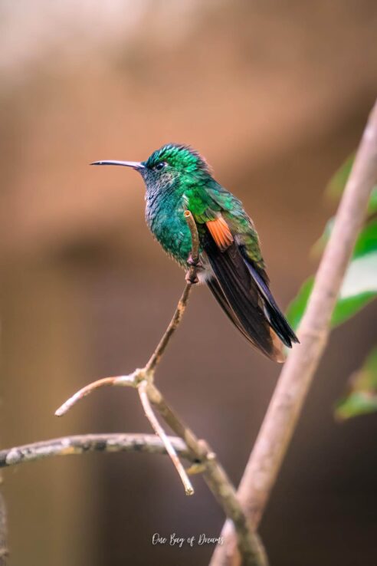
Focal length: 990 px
distant one of the surface at (x=349, y=302), the surface at (x=207, y=205)	the surface at (x=349, y=302)
true distance the surface at (x=207, y=205) to the hummingbird at pixel (x=217, y=241)	15 millimeters
camera-to-hummingbird at pixel (x=217, y=241) distance	328 millimeters
